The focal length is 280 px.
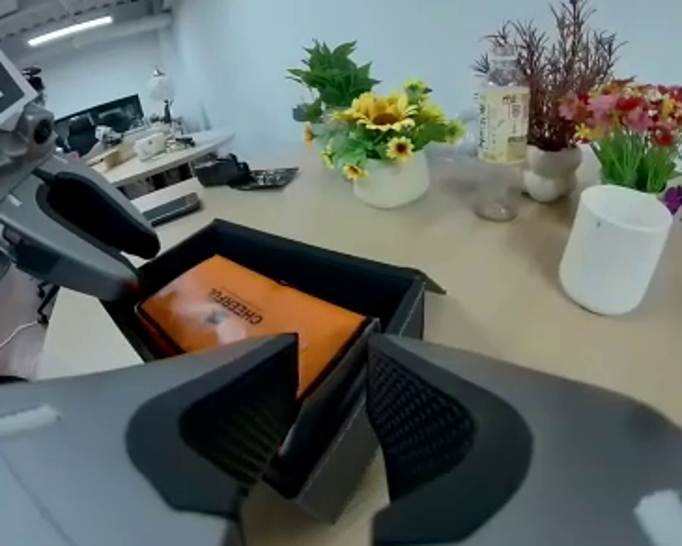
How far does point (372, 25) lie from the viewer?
78.1 cm

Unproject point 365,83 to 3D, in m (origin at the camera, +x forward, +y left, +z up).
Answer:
(0.554, -0.059, 0.437)

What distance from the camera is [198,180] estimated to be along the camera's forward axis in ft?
2.033

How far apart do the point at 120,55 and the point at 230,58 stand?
3293 millimetres

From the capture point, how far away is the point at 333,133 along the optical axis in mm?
386

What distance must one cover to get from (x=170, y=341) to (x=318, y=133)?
1.141 ft

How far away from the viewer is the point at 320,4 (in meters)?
0.893

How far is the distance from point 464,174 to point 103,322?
23.97 inches

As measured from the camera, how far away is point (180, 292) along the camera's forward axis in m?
0.189

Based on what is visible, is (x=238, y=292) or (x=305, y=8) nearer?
(x=238, y=292)

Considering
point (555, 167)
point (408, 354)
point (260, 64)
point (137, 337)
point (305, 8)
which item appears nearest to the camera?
point (408, 354)

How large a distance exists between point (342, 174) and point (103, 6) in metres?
5.506

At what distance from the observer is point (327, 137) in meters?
0.391

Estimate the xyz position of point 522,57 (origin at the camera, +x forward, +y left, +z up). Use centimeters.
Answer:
(23.6, -22.3, 24.3)

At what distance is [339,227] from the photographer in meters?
0.406

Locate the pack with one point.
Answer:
[236,309]

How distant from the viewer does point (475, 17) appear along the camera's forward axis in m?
0.523

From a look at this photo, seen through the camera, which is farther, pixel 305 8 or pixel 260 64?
pixel 260 64
